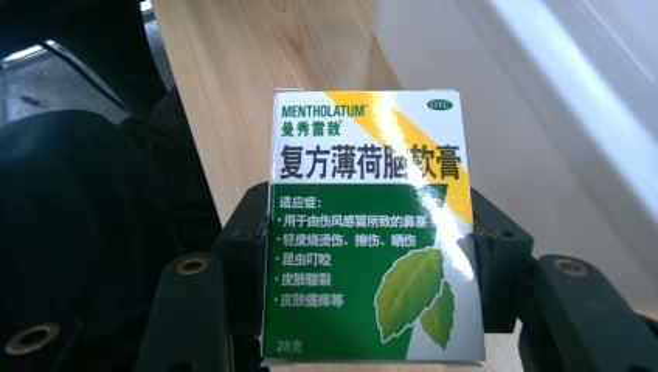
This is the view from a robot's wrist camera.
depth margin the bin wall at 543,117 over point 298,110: 0.142 m
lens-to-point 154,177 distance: 0.306 m
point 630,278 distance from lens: 0.200 m
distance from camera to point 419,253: 0.082 m
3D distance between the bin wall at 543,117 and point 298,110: 0.214 m
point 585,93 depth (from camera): 0.236 m
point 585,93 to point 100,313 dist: 0.376 m
